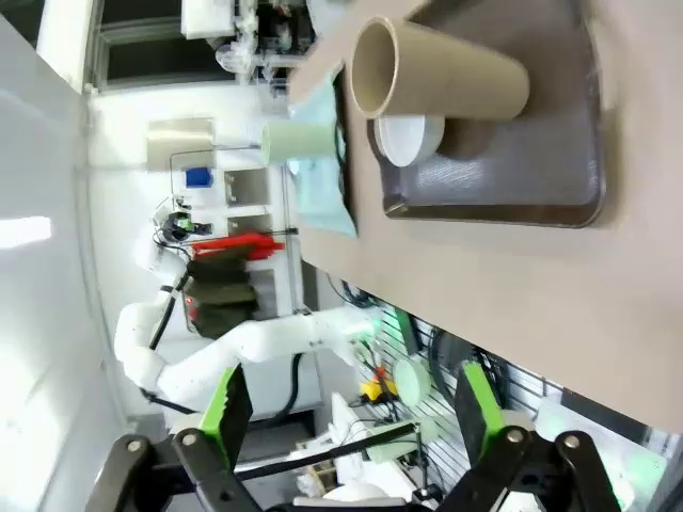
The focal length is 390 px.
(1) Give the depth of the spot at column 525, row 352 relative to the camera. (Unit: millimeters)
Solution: 390 millimeters.
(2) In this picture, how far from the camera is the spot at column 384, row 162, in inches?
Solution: 23 inches.
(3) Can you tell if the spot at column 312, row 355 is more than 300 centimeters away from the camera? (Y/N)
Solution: Y.
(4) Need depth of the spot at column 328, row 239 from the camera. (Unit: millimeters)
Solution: 968 millimeters.
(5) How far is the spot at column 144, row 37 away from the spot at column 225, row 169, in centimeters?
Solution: 180 centimeters.
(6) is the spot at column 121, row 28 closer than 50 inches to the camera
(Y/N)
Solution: N.
